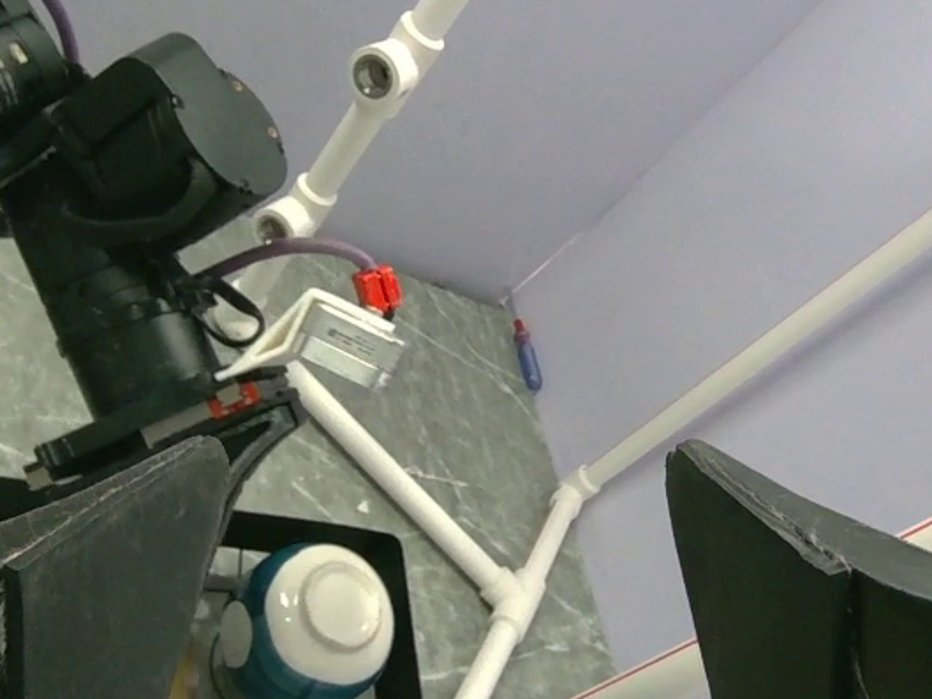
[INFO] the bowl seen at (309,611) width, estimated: 0.109 m
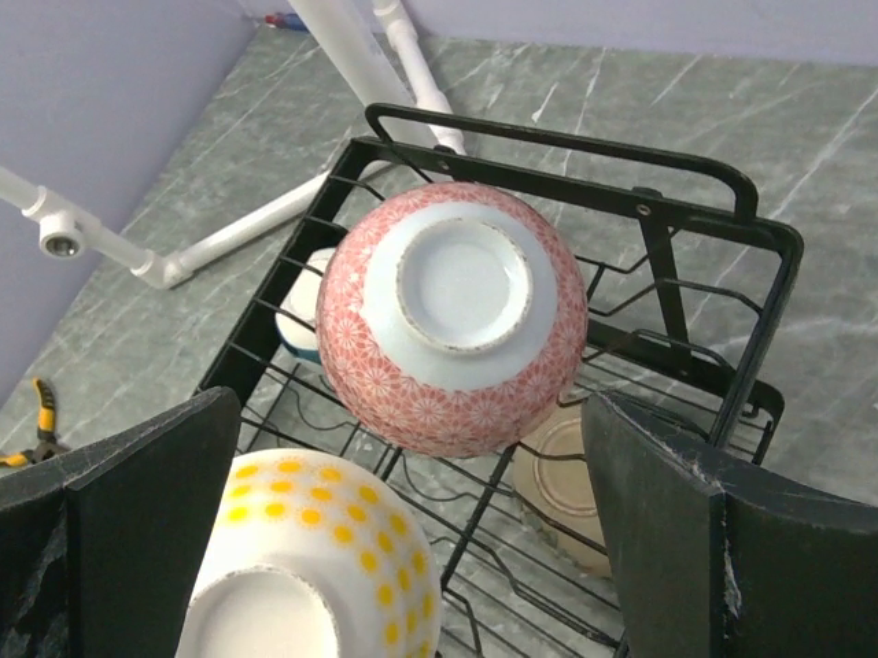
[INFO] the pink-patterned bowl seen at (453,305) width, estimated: 0.101 m
